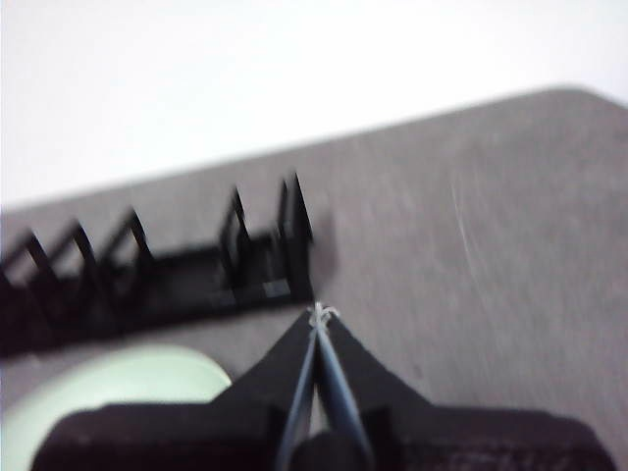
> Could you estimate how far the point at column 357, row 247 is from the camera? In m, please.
It's about 0.454 m away.
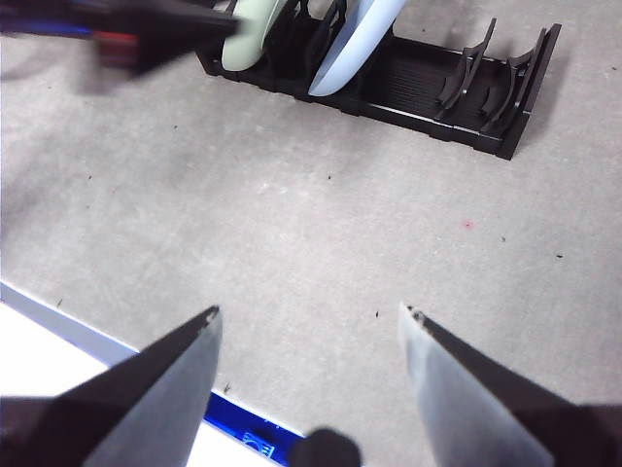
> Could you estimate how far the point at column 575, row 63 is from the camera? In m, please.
It's about 0.511 m away.
